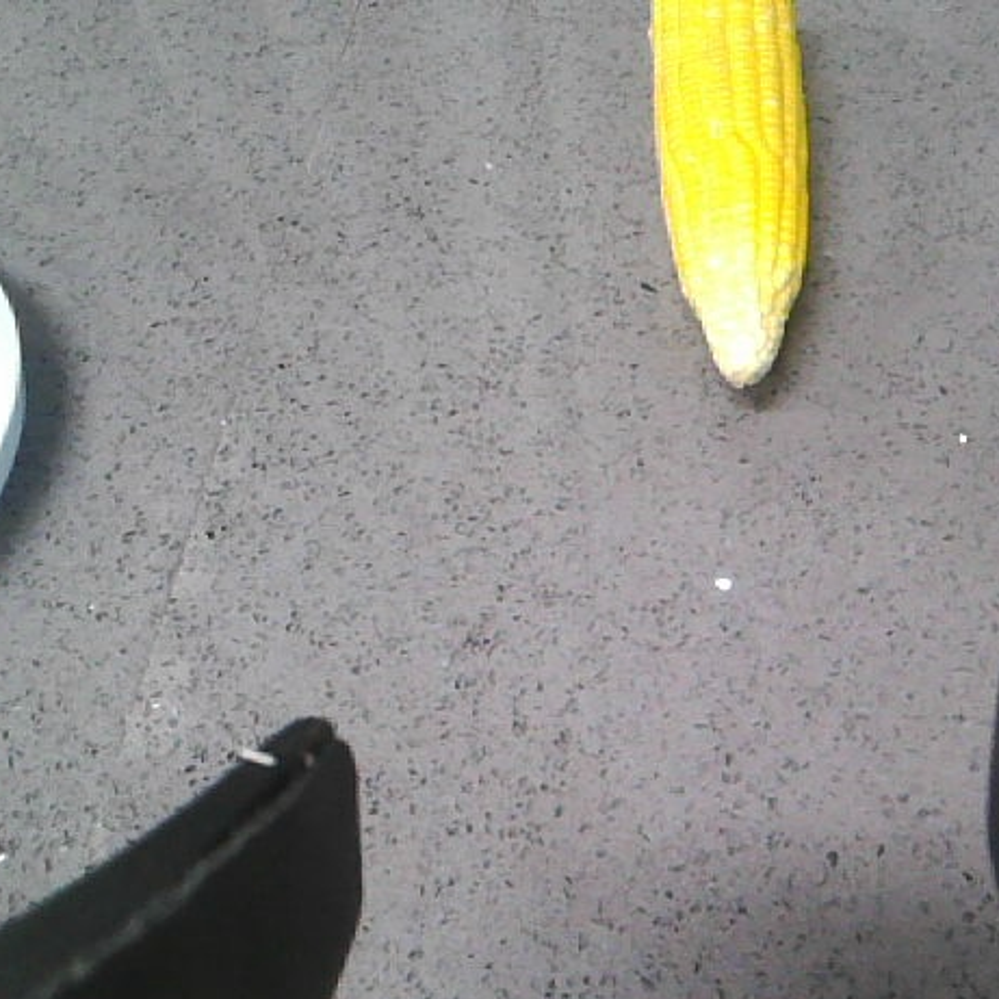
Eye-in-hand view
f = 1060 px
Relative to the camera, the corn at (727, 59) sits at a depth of 34.2 cm.
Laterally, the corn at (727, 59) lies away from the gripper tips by 1.6 cm to the right.
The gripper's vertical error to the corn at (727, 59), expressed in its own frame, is 8.1 cm up.
